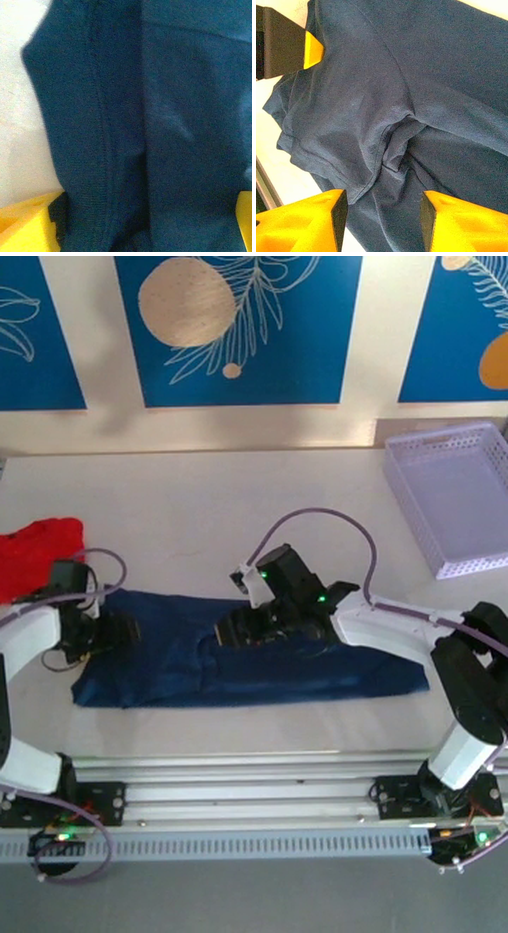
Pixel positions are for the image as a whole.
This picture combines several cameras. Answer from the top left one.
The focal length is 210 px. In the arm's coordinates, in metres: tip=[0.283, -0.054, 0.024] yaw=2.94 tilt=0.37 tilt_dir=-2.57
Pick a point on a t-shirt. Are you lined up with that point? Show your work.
T-shirt: pixel (181, 105)
Spot straight below the gripper: (153, 202)
Gap right in the picture: about 0.008 m
Gap up in the picture: about 0.045 m
Picture right, in the arm's axes = (cos(yaw), sin(yaw)) = (cos(2.94), sin(2.94)) = (-0.980, 0.200)
Picture up, in the arm's axes = (-sin(yaw), cos(yaw)) = (-0.200, -0.980)
Move = gap right * picture right + gap up * picture up = 0.008 * (-0.980, 0.200) + 0.045 * (-0.200, -0.980) = (-0.017, -0.043) m
Target = tip + move = (0.283, -0.054) + (-0.017, -0.043) = (0.266, -0.097) m
Distance to move = sqrt((-0.017)^2 + (-0.043)^2) = 0.046 m
Lined up (within 0.02 m)? 0.046 >= 0.02, so no
